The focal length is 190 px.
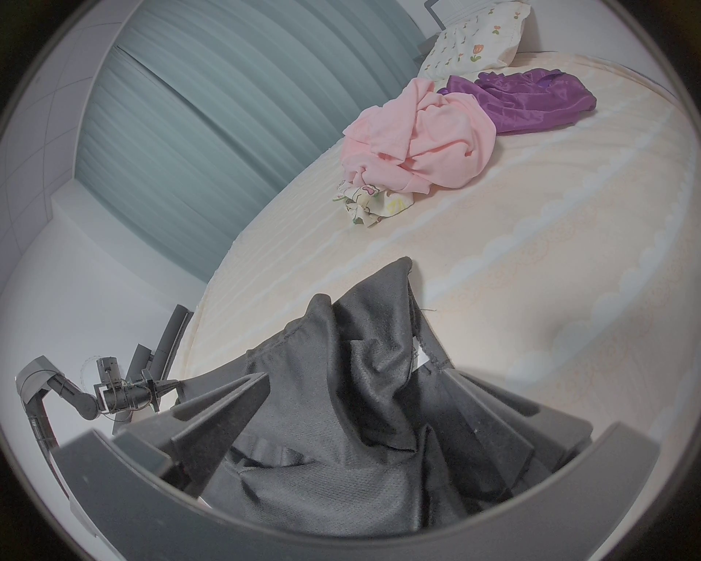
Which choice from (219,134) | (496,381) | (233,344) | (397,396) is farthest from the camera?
(219,134)

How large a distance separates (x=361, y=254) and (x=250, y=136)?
1.574m

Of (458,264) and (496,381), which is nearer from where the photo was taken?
(496,381)

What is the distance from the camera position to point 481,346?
0.092 metres

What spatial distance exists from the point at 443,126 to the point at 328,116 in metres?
1.389

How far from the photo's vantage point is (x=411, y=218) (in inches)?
7.39

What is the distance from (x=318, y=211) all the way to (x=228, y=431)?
387 millimetres

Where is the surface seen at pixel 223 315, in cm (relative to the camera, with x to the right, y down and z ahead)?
(-33.8, 9.2, 44.4)

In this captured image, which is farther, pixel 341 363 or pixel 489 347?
pixel 341 363

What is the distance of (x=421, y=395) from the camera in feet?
0.317

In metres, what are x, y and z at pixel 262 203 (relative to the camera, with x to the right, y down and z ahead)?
(-0.775, -0.684, 1.516)

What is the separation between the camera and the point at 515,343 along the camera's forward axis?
0.262 feet

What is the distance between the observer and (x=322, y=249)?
0.889 feet

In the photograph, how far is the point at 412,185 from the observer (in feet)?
0.580

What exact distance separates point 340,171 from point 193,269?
2.497m

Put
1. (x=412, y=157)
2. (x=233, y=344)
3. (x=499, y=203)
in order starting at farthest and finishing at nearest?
(x=233, y=344), (x=412, y=157), (x=499, y=203)

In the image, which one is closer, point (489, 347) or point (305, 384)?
point (489, 347)

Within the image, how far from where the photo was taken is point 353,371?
0.112 meters

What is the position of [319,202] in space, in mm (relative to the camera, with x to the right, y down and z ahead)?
(-70, -180, 413)

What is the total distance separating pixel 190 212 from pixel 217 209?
324 mm

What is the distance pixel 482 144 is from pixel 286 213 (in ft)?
1.877

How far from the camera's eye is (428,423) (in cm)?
8.4

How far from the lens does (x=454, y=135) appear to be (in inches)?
5.22
